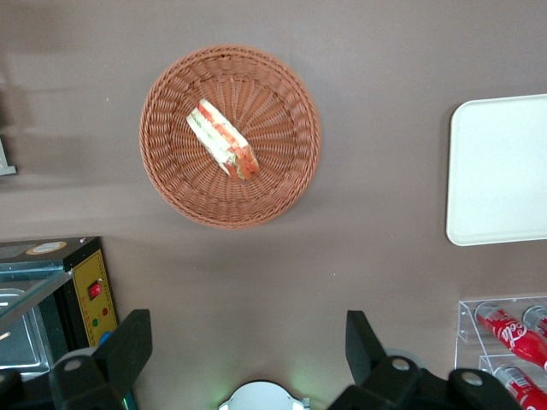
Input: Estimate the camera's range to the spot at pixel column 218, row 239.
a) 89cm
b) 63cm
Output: b
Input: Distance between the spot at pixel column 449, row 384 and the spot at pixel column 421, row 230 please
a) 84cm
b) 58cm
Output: b
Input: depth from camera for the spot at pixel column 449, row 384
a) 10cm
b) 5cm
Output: a
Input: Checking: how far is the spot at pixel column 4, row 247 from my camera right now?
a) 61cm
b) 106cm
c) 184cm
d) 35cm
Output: a
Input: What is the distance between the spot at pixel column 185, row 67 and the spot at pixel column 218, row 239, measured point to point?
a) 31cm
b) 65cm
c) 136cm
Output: a
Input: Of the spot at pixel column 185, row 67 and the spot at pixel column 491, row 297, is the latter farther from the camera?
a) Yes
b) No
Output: a
